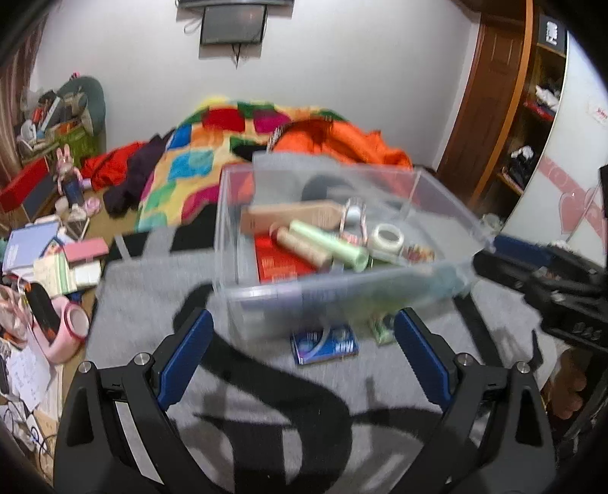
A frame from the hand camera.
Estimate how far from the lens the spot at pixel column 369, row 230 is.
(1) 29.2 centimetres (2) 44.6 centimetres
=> 1
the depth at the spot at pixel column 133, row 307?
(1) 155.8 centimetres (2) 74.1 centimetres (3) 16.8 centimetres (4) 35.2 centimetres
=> 3
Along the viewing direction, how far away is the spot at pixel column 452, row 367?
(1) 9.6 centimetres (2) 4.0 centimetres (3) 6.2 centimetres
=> 3
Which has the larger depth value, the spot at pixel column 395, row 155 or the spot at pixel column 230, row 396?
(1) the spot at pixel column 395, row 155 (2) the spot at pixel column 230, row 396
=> 1
